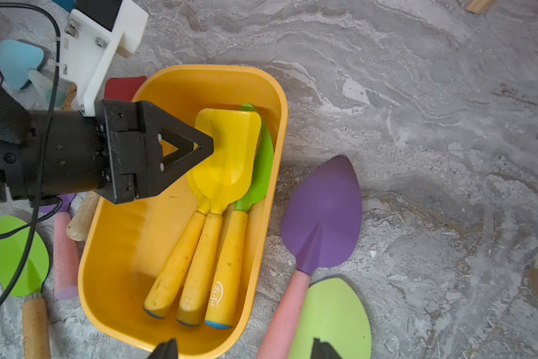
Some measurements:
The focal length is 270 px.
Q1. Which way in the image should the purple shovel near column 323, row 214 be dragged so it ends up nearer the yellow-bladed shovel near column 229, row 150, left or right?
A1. left

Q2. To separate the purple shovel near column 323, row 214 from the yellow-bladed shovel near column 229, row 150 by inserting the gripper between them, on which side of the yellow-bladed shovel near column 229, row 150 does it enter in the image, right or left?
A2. right

